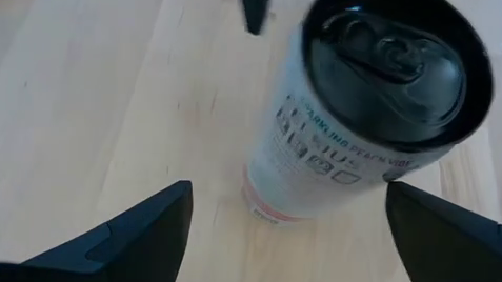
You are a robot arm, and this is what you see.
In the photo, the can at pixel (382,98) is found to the right of the gripper.
